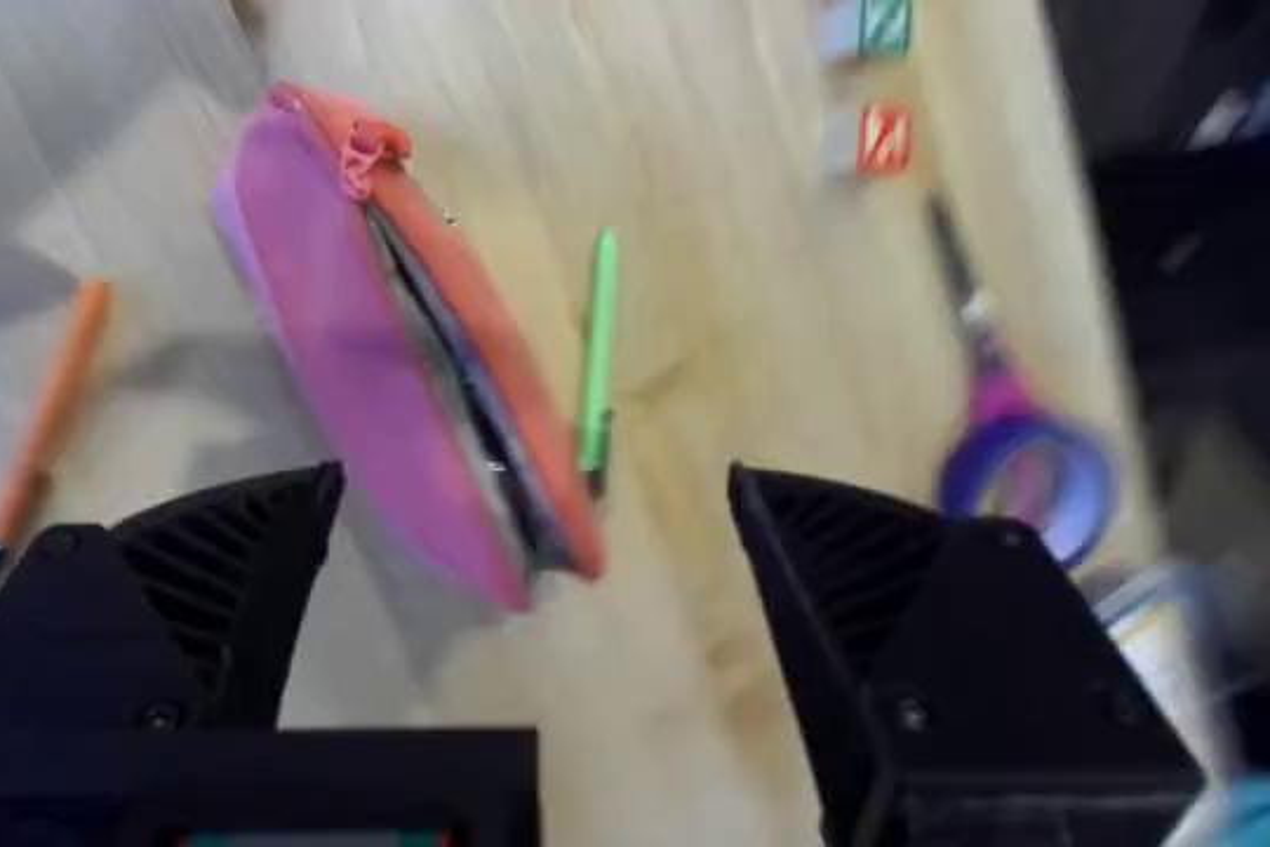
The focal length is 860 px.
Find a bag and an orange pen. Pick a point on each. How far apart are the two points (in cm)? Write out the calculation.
Bag: at (405, 349), depth ~ 30.7 cm
Orange pen: at (90, 302), depth ~ 34.4 cm
Difference across the image ~ 13.3 cm
Depth difference = 34.4 - 30.7 = 3.7 cm
Straight-line distance = sqrt(difference across the image**2 + depth difference**2) = sqrt(13.3**2 + 3.7**2) = 13.8 cm
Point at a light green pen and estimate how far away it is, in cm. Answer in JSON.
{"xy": [603, 271], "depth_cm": 40.9}
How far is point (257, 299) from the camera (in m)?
0.365
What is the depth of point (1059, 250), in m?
0.501
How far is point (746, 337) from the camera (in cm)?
44.3
